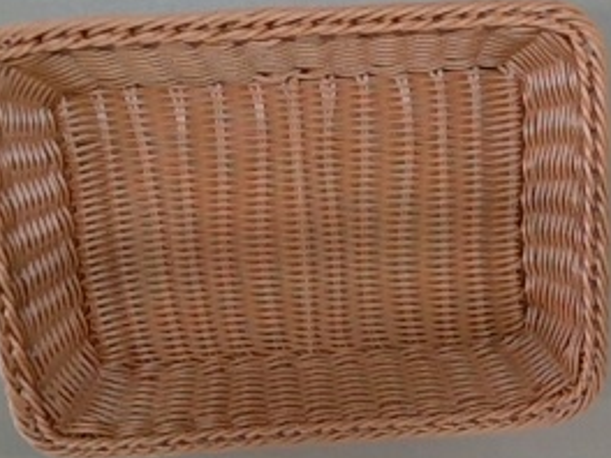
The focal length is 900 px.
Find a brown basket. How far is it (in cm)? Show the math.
Pixel: (276, 225)
Edges: (276, 9), (305, 440)
Apparent size = √((305 − 276)² + (440 − 9)²) = 432 px
True size ≈ 24.1 cm
Distance = focal length × true size / apparent size = 900 × 24.1 / 432 = 50.2 cm
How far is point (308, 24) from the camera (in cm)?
46.7
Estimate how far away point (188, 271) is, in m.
0.55
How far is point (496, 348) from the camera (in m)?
0.57
